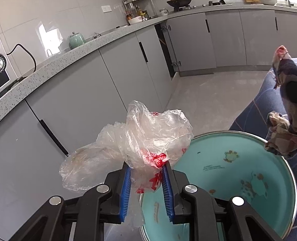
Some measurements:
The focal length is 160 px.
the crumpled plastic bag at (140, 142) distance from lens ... 11.1 cm.
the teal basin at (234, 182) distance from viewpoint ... 27.5 cm.
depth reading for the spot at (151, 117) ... 12.6 cm.
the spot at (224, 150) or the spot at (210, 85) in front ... The spot at (224, 150).
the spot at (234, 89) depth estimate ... 134.2 cm.
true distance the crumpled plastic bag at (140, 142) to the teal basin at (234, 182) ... 27.3 cm.
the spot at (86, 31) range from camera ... 122.2 cm.
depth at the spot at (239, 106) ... 115.7 cm.
